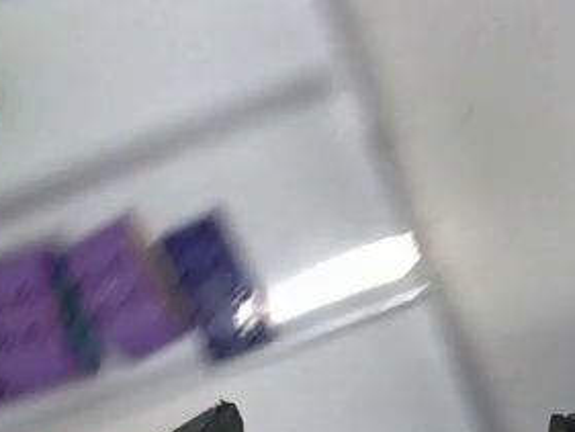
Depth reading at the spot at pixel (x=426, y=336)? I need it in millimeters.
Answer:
352mm
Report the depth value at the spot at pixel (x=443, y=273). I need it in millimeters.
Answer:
353mm
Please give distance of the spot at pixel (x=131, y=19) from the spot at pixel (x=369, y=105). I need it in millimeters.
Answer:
115mm
